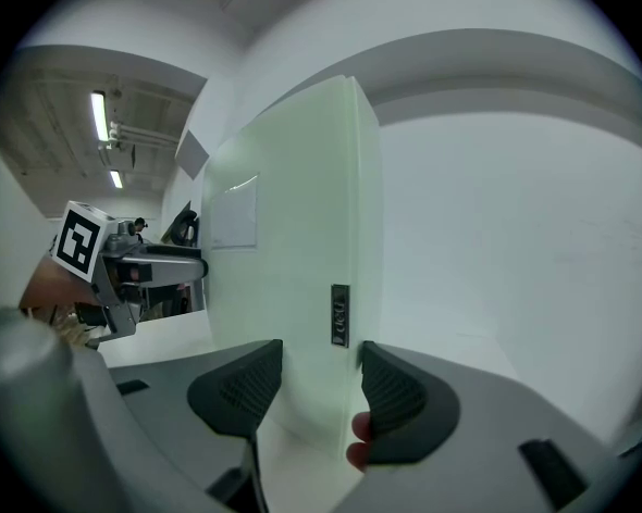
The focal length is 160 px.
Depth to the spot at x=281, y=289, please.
10.6cm
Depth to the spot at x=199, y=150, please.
73.1cm
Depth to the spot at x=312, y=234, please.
9.6cm
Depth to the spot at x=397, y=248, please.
39.2cm
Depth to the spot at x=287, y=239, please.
10.3cm
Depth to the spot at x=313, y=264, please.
9.6cm
